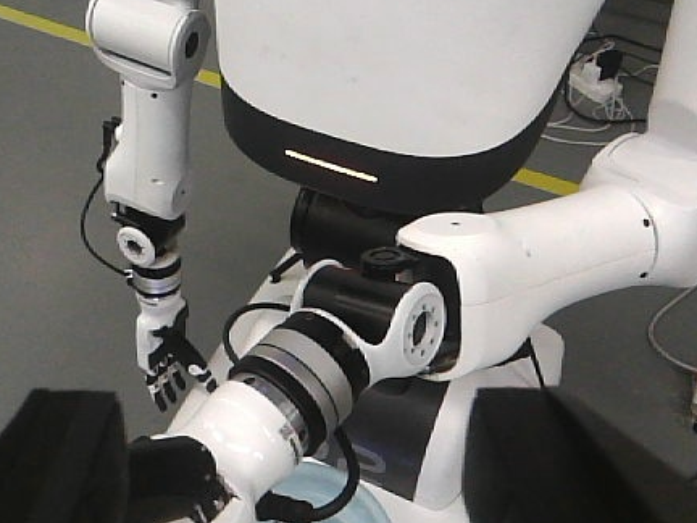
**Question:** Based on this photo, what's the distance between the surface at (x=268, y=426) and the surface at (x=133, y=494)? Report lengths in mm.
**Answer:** 73 mm

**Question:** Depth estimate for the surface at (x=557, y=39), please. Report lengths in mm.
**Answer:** 526 mm

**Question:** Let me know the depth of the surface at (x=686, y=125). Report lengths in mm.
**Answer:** 543 mm

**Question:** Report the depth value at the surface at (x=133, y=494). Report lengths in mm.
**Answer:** 341 mm

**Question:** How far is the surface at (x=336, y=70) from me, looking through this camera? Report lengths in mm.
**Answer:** 538 mm

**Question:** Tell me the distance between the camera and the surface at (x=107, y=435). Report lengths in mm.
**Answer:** 109 mm

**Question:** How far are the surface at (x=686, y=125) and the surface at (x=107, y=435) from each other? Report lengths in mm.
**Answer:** 517 mm

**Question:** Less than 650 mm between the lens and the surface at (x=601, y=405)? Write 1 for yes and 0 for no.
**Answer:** 0

